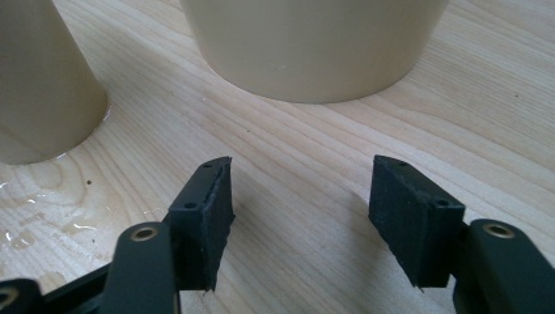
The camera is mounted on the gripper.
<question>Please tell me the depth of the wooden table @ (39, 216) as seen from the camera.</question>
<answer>Around 10.9 centimetres.</answer>
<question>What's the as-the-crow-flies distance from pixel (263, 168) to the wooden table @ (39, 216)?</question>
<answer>Around 8.9 centimetres.</answer>
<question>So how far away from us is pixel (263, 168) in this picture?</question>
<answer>Its depth is about 12.0 centimetres.</answer>
